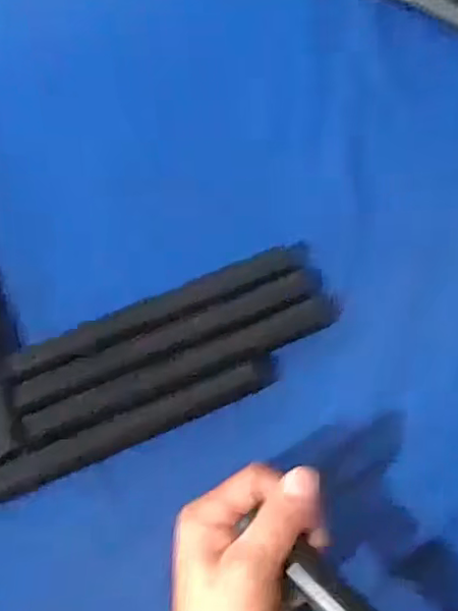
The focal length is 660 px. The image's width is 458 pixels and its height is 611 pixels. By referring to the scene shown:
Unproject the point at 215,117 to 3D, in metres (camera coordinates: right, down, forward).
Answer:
(-0.012, -0.162, 0.617)

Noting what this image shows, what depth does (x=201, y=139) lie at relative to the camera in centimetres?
60.5

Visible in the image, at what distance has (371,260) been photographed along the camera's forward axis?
0.52 metres

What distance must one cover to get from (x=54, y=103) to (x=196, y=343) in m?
0.29

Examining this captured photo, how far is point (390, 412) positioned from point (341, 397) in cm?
3.6

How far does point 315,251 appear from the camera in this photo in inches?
20.86

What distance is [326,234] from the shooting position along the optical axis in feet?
1.76

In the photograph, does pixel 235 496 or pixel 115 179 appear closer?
pixel 235 496

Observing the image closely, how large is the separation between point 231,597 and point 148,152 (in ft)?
1.31

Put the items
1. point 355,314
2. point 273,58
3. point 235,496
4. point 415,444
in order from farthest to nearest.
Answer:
point 273,58 → point 355,314 → point 415,444 → point 235,496

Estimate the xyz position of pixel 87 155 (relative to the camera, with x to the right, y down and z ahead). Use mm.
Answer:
(-122, -124, 592)

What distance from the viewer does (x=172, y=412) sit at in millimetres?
463

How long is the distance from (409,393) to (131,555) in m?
0.23

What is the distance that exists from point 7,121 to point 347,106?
297 millimetres

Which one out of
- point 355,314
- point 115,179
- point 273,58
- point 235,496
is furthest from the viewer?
point 273,58

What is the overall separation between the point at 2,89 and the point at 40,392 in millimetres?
319

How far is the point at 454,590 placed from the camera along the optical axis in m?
0.39

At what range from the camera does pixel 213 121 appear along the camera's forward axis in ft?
2.02

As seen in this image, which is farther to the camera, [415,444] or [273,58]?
[273,58]

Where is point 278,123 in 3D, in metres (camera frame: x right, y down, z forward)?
(0.044, -0.154, 0.606)

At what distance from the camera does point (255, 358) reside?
18.85 inches

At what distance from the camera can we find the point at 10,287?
507 mm
